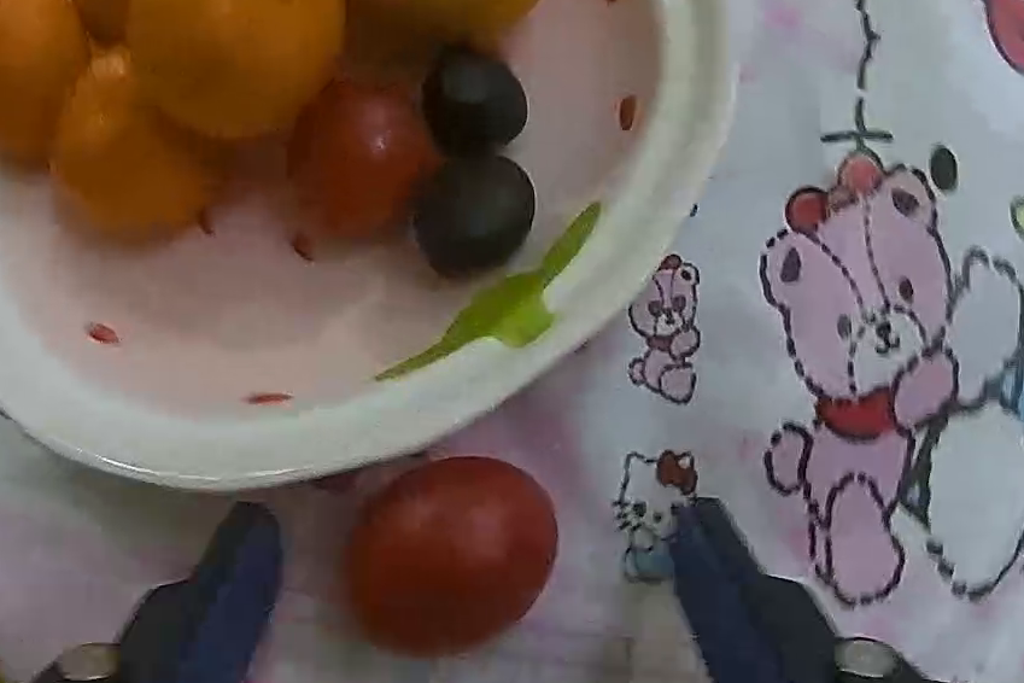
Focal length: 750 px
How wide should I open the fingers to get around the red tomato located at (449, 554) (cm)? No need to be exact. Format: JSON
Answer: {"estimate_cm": 4}
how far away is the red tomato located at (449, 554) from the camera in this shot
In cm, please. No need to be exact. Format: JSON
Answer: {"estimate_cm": 11}
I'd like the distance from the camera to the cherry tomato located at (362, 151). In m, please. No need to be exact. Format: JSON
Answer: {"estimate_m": 0.14}
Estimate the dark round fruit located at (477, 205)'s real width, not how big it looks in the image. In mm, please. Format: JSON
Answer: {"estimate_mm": 24}
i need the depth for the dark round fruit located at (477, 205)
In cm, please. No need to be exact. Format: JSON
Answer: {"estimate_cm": 14}
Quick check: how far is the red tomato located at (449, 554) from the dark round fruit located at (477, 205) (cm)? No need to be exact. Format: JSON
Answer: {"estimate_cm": 6}
